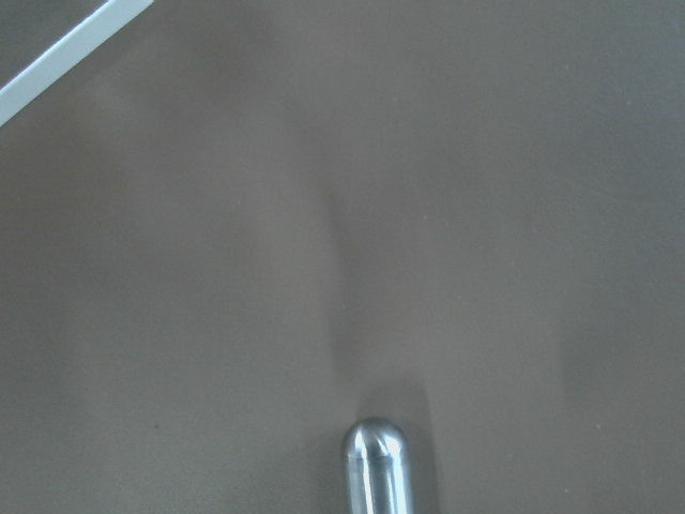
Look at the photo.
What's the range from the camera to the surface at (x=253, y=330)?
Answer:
About 7.5 in.
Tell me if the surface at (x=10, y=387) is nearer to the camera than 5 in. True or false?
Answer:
False
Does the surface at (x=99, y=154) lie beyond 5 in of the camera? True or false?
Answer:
True
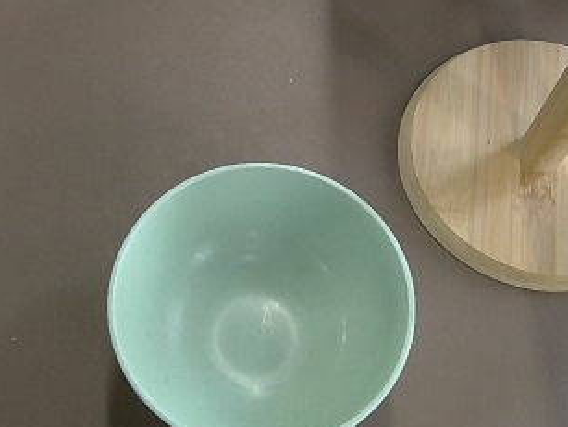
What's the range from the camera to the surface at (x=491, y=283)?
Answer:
About 17.5 in.
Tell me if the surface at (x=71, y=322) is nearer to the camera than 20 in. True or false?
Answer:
True
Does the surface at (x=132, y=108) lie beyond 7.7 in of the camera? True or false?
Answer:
True
